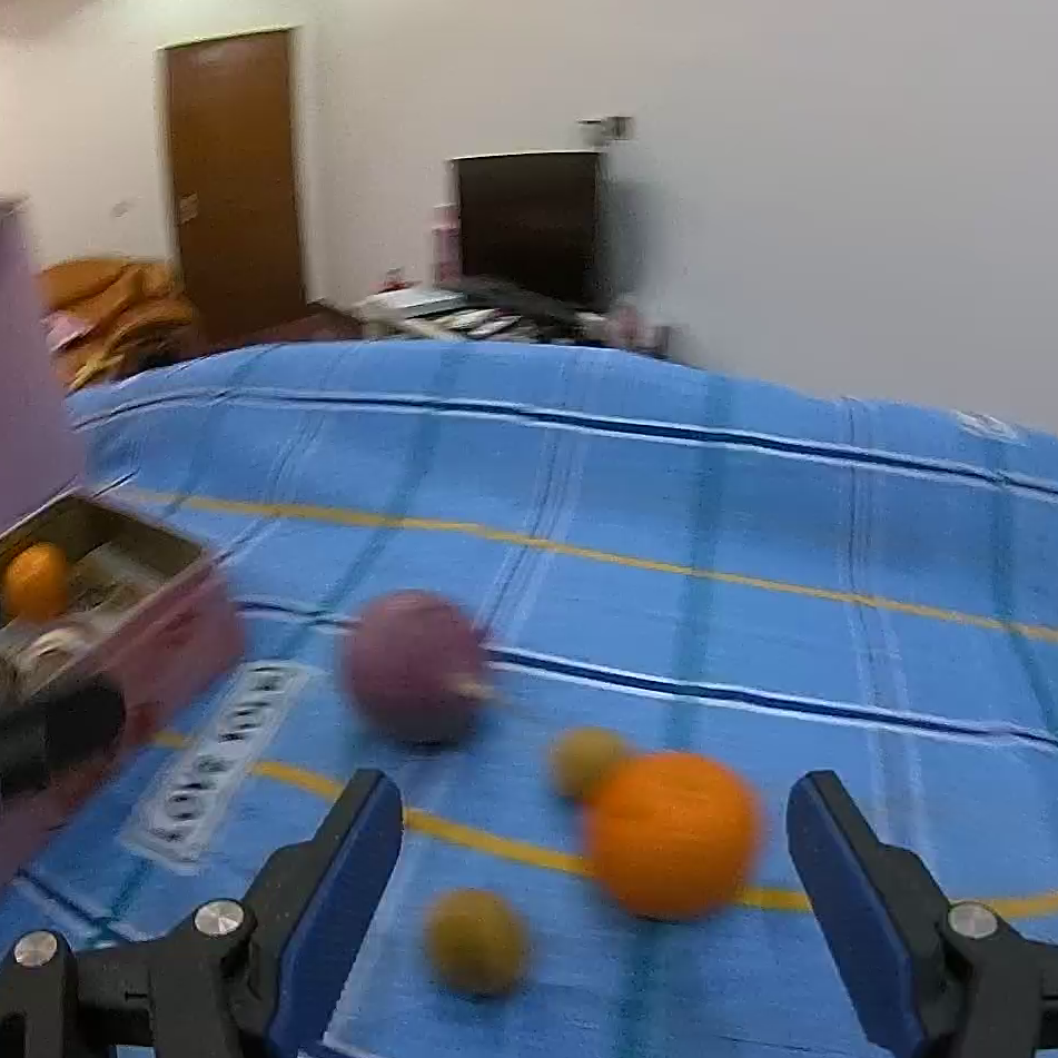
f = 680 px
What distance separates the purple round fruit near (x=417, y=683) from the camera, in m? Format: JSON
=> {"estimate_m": 0.201}
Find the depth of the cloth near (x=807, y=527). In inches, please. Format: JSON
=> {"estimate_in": 12.6}
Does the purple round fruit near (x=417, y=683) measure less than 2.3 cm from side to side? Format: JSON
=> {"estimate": false}
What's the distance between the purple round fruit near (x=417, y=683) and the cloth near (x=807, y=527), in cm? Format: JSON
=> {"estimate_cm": 20.8}
